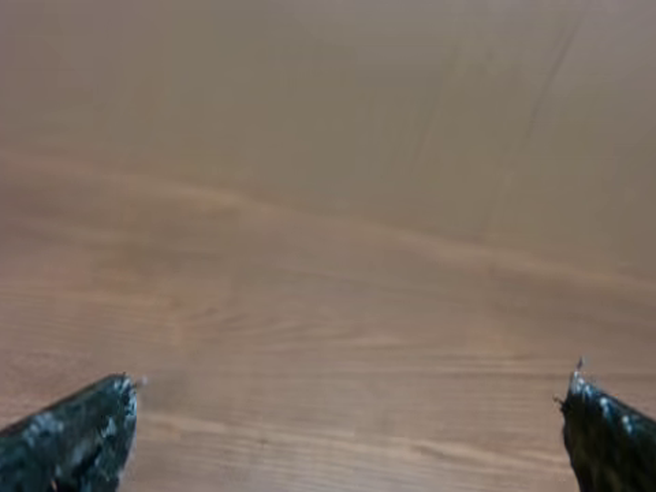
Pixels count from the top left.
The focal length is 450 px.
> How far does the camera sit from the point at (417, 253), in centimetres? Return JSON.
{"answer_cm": 60.2}
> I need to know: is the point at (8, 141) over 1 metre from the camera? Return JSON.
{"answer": false}
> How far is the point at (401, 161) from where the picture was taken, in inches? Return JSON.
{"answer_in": 24.5}
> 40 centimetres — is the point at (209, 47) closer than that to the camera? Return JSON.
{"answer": false}
